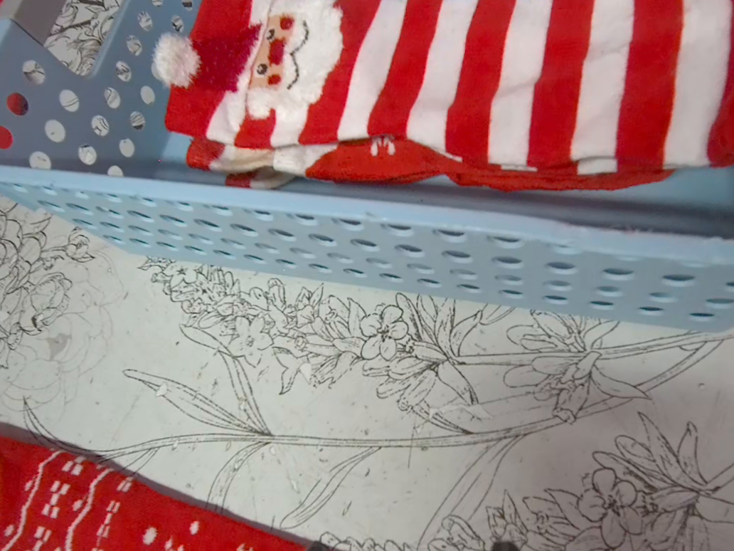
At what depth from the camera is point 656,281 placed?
126 millimetres

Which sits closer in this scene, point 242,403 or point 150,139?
point 242,403

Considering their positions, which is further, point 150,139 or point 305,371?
point 150,139

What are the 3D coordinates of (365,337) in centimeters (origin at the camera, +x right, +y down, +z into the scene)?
(0.0, 2.5, 20.1)

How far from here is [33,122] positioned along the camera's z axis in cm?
21.0

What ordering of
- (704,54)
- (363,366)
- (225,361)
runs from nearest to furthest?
(704,54), (363,366), (225,361)

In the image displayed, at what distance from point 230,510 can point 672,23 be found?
23.1 cm

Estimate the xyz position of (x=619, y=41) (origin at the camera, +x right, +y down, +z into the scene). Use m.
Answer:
(0.090, -0.077, 0.166)

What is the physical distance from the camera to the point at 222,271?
9.29 inches

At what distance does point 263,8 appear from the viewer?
23.1 cm

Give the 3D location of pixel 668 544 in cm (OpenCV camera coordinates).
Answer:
(9.7, 8.1, 14.2)

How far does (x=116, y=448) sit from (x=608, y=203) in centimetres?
23.1

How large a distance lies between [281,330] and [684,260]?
0.523 ft

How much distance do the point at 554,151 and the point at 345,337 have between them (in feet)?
0.348

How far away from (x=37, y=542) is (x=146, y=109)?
7.46 inches

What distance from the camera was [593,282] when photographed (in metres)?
0.139

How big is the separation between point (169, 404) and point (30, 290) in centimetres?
11.3

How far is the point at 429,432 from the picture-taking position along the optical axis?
17.9cm

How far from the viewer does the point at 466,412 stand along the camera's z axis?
0.177 metres

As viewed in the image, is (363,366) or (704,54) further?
(363,366)

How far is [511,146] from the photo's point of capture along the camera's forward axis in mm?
170

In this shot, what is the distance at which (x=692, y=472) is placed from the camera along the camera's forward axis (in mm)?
147

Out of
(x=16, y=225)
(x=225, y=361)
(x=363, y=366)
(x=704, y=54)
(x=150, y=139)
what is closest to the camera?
(x=704, y=54)
